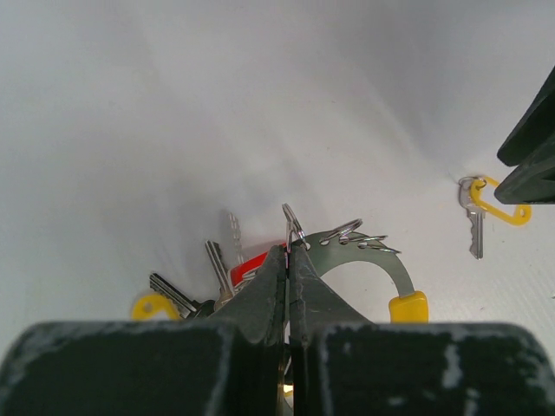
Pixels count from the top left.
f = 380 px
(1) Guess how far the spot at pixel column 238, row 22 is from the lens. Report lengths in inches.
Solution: About 9.9in.
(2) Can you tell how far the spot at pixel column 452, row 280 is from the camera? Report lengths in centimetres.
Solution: Looks like 23.9cm.
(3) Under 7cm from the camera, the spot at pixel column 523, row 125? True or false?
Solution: false
